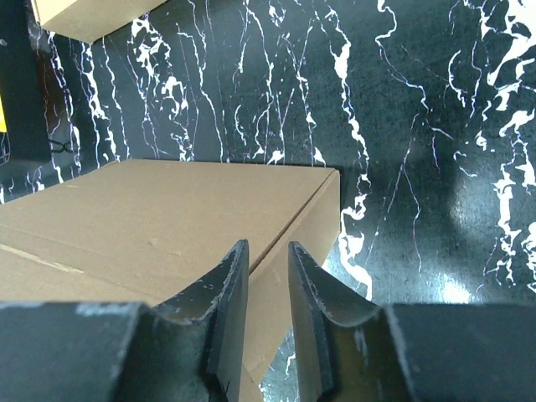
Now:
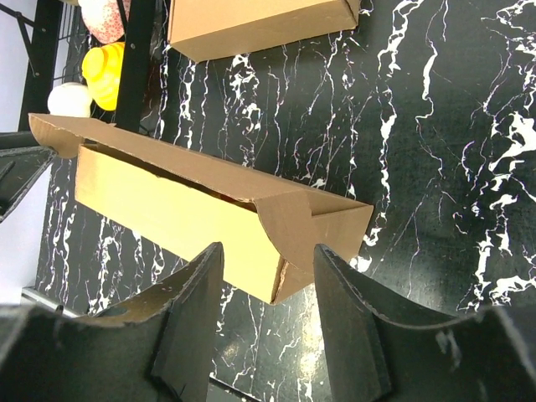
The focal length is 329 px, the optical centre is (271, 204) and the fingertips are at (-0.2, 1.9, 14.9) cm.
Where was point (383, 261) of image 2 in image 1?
[378, 235]
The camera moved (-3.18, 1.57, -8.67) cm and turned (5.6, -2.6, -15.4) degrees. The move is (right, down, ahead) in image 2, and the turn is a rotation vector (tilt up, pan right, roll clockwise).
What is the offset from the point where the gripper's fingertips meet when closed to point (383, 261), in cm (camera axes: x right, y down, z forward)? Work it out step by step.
Match in image 1: (378, 235)
Lens distortion: small
Corrected for the turn = (378, 235) rotated by (-5.6, 2.6, 15.4) degrees = (380, 299)
Shift in y = 299 − 261 = 38 px
Pixels from centre = 299 − 204 = 95 px
Depth = (focal length × move down − pixels from centre × move ahead) ÷ shift = (329 × 1.57 − 95 × (-8.67)) ÷ 38 = (516.53 − (-823.65)) ÷ 38 = 1340.18 ÷ 38 = 35.3 cm
Right of the camera = (x − centre x) × depth ÷ focal length = (383 − 271) × 35.3 ÷ 329 = 12.0 cm
Down from the camera = (y − centre y) × depth ÷ focal length = (261 − 204) × 35.3 ÷ 329 = 6.1 cm
Offset = (right, down, depth) − fingertips = (12.0, 6.1, 35.3) − (-0.2, 1.9, 14.9) = (12.2, 4.2, 20.4) cm
Between the fingers? no
